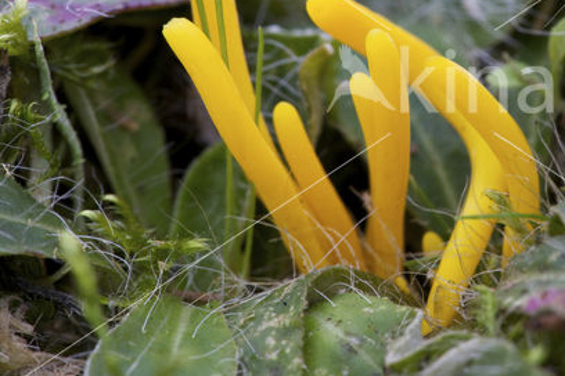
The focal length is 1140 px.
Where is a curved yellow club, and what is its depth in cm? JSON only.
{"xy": [247, 140], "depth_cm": 14.7}
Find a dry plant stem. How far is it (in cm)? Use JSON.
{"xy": [61, 125], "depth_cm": 16.6}
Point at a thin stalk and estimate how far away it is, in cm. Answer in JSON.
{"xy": [249, 184], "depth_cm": 16.7}
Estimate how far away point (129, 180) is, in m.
0.176
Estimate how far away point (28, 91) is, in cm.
16.7
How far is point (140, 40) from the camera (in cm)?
19.0
